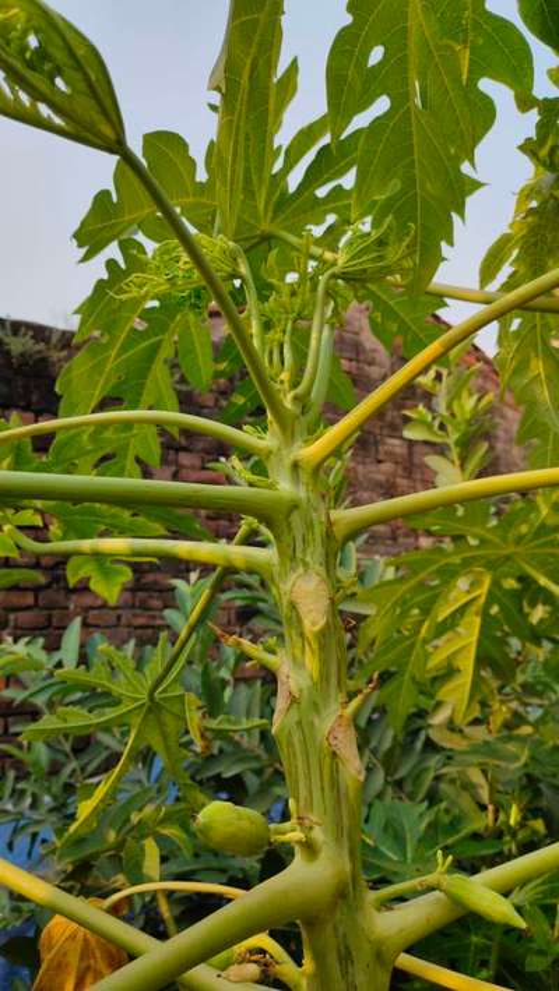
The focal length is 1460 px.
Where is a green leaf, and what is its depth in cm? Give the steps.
Pixel: (119, 369)
Edge pixels: (108, 472), (136, 243)
Apparent span = sqrt((136 - 108)**2 + (472 - 243)**2) = 231 px
Actual span ~ 27.0 cm
Distance from the camera = focal length * actual span / apparent span = 1460 * 27.0 / 231 = 170.6 cm
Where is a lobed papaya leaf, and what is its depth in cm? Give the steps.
Pixel: (139, 201)
Edge pixels: (76, 242), (194, 168)
Apparent span = sqrt((194 - 76)**2 + (242 - 168)**2) = 139 px
Actual span ~ 15.0 cm
Distance from the camera = focal length * actual span / apparent span = 1460 * 15.0 / 139 = 157.6 cm
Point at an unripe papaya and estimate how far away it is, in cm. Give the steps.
Pixel: (480, 899)
Edge pixels: (440, 877), (526, 926)
Apparent span = sqrt((526 - 440)**2 + (926 - 877)**2) = 99 px
Actual span ~ 7.3 cm
Distance from the camera = focal length * actual span / apparent span = 1460 * 7.3 / 99 = 107.7 cm
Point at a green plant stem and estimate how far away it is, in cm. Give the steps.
Pixel: (214, 289)
Edge pixels: (130, 150), (287, 423)
Apparent span = sqrt((287 - 130)**2 + (423 - 150)**2) = 315 px
Actual span ~ 26.3 cm
Distance from the camera = focal length * actual span / apparent span = 1460 * 26.3 / 315 = 121.9 cm
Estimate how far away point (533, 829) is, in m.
2.119
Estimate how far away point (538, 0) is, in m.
1.345
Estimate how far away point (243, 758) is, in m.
2.189
